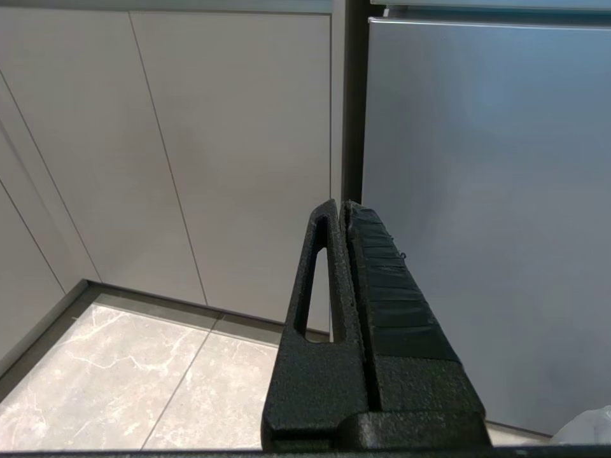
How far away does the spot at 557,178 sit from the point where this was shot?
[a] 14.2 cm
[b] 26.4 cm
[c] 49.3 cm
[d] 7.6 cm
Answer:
[c]
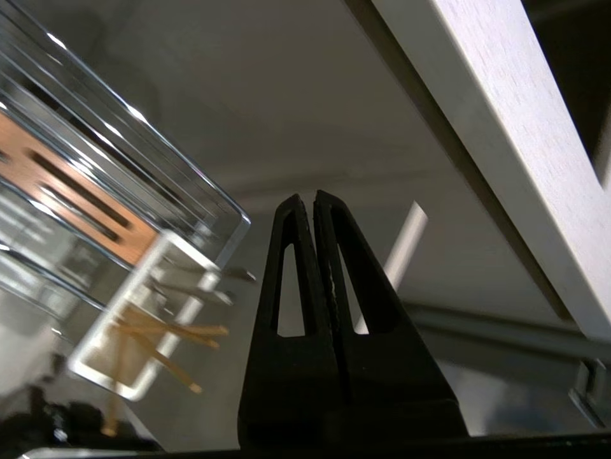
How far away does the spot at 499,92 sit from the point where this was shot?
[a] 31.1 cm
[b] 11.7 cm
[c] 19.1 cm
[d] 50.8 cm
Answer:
[a]
